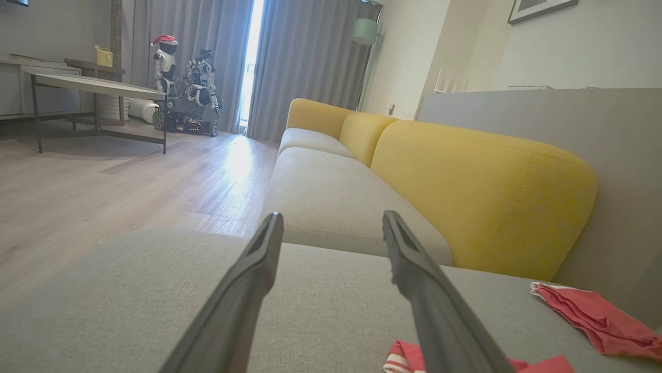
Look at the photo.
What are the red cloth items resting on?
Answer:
They are lying on the grey seat of the sofa.
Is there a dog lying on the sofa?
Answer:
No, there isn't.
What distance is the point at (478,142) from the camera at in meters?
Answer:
0.82
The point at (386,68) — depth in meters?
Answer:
2.73
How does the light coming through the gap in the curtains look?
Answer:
It is very bright and washed out, and it reflects off the floor.
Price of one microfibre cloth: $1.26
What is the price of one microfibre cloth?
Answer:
$1.26
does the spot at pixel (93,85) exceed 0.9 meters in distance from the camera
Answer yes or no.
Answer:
Yes.
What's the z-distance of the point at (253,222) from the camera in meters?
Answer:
1.30
